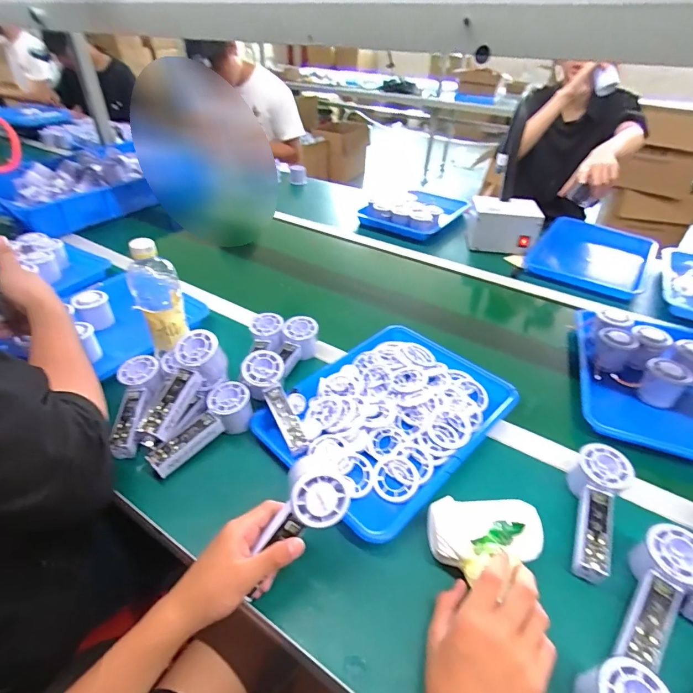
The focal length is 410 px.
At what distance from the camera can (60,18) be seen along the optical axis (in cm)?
63.6

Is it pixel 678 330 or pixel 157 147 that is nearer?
pixel 678 330

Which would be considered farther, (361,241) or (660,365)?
(361,241)

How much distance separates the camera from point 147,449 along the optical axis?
52.9 centimetres

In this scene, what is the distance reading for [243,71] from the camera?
4.516 ft

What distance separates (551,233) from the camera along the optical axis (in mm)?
1133

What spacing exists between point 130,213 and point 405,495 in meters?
1.098

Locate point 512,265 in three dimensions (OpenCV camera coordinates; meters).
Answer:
(0.430, -0.210, 1.055)

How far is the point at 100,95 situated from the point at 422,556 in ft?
5.919

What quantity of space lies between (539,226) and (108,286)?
3.282 ft

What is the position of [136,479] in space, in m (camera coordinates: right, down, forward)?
(-0.275, 0.175, 0.532)

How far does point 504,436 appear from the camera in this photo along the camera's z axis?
59.7cm

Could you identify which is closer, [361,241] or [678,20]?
[678,20]

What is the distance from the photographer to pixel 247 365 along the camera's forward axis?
1.877 feet

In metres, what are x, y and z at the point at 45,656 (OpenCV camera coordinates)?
(-0.395, 0.406, 0.532)

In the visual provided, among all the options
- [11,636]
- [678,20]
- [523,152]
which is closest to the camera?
[678,20]

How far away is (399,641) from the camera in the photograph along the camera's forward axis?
409mm

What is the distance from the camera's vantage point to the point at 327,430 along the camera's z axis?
56.3 centimetres

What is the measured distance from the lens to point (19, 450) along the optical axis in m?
0.360

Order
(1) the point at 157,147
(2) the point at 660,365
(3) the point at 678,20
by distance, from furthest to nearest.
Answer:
(1) the point at 157,147 > (2) the point at 660,365 > (3) the point at 678,20

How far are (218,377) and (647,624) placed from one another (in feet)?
1.812

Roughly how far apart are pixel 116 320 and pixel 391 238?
28.58 inches

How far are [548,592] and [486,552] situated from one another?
13.3 centimetres
